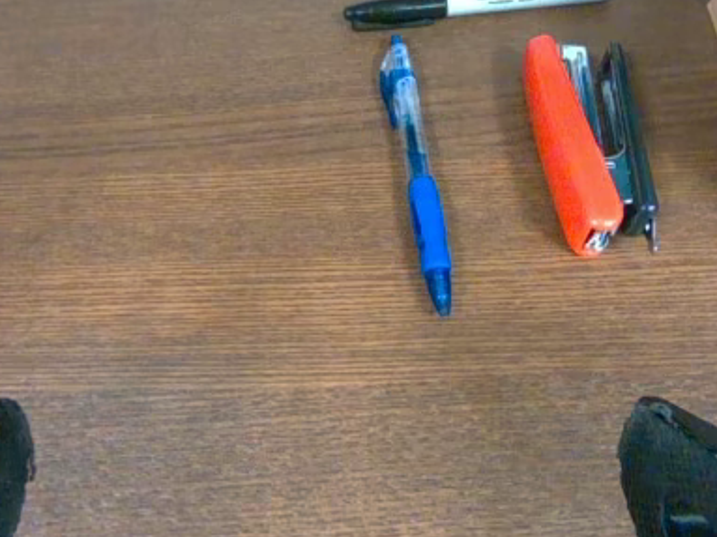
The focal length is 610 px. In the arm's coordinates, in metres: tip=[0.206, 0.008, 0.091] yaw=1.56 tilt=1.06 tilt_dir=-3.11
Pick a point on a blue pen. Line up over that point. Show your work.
Blue pen: at (399, 87)
Spot straight below the gripper: (350, 525)
Gap right in the image ≈ 0.023 m
Gap up in the image ≈ 0.174 m
Image right, in the arm's axes = (cos(yaw), sin(yaw)) = (cos(1.56), sin(1.56)) = (0.011, 1.000)
Image up, in the arm's axes = (-sin(yaw), cos(yaw)) = (-1.000, 0.011)
Move = gap right · image right + gap up · image up = 0.023 · (0.011, 1.000) + 0.174 · (-1.000, 0.011) = (-0.174, 0.025) m
New position = tip + move = (0.206, 0.008) + (-0.174, 0.025) = (0.032, 0.033) m
Length of the move = √((-0.174)² + 0.025²) = 0.176 m
Lined up already (within 0.02 m)? 0.176 ≥ 0.02, so no
